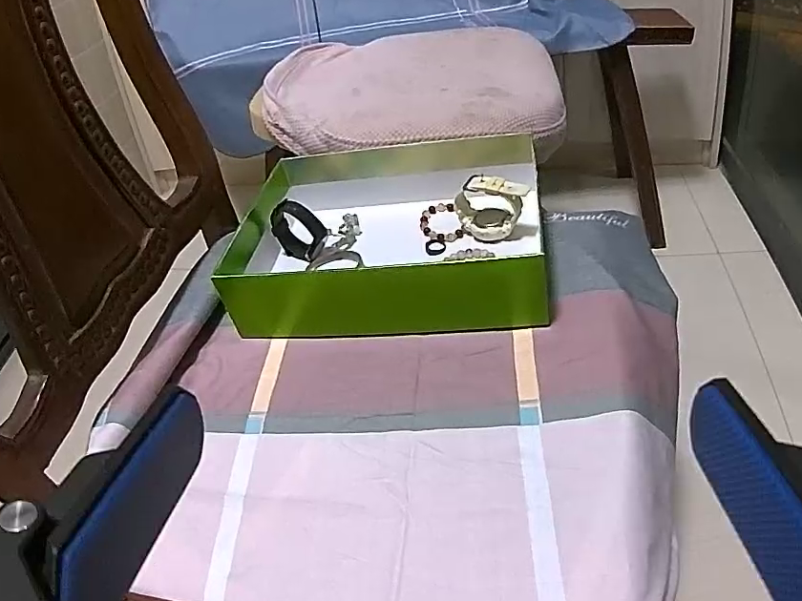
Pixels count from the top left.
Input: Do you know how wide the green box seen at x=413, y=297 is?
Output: 11.8 inches
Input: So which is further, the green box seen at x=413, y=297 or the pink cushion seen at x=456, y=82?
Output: the pink cushion
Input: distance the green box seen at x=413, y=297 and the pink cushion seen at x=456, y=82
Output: 14.2 inches
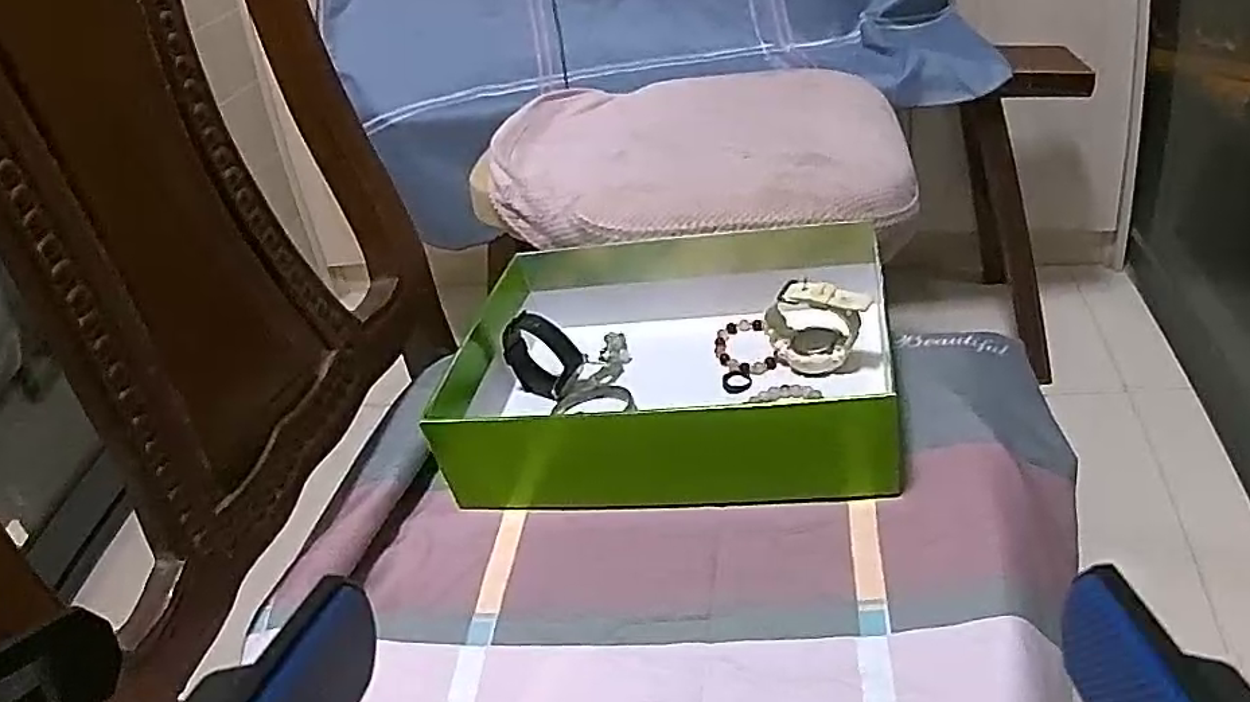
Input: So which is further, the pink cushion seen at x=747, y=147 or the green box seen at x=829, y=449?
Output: the pink cushion
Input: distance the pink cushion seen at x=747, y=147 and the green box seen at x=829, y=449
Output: 14.5 inches
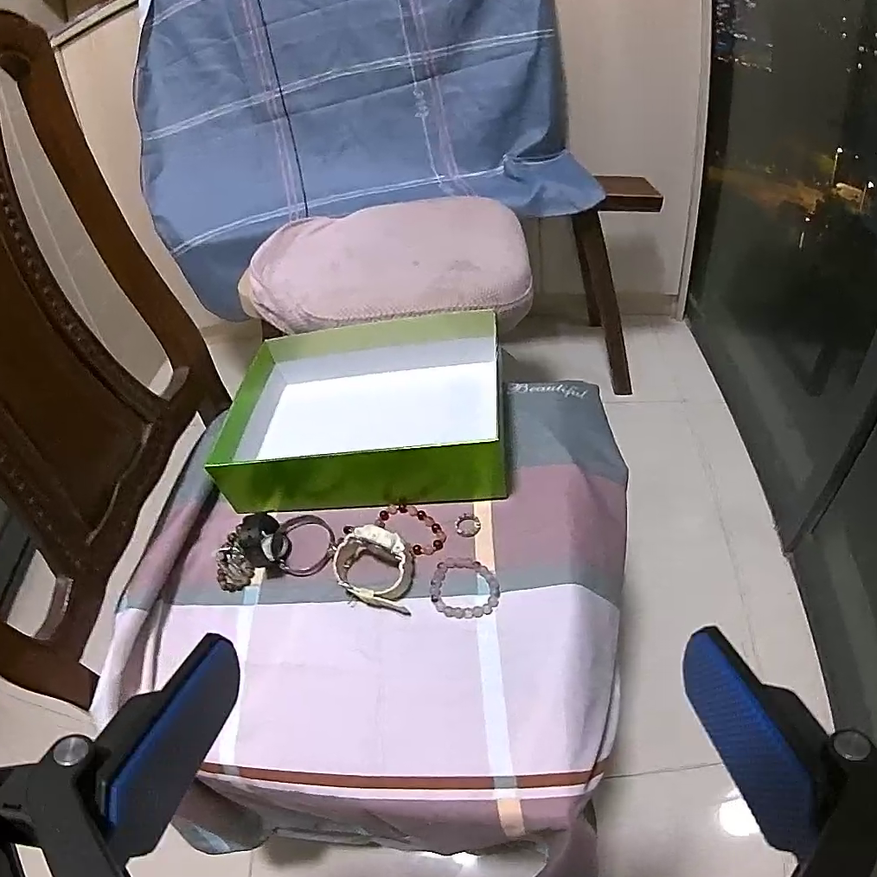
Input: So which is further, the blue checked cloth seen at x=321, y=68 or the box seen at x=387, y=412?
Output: the blue checked cloth
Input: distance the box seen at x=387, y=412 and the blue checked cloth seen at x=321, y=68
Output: 34.5 inches
